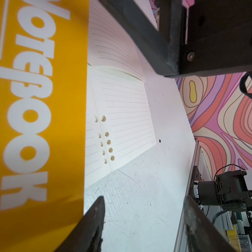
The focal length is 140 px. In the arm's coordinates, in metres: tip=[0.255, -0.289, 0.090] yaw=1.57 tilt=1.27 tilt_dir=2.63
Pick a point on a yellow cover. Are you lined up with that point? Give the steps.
Yellow cover: pixel (13, 131)
Spot straight below the gripper: (75, 205)
Error right in the image ≈ -0.070 m
Error up in the image ≈ 0.034 m
Image right, in the arm's axes = (cos(yaw), sin(yaw)) = (cos(1.57), sin(1.57)) = (0.001, 1.000)
Image up, in the arm's axes = (-sin(yaw), cos(yaw)) = (-1.000, 0.001)
Move = error right * image right + error up * image up = -0.070 * (0.001, 1.000) + 0.034 * (-1.000, 0.001) = (-0.034, -0.070) m
Target = tip + move = (0.255, -0.289) + (-0.034, -0.070) = (0.221, -0.359) m
Distance to move = sqrt((-0.034)^2 + (-0.070)^2) = 0.078 m
Lined up (within 0.02 m)? 0.078 >= 0.02, so no
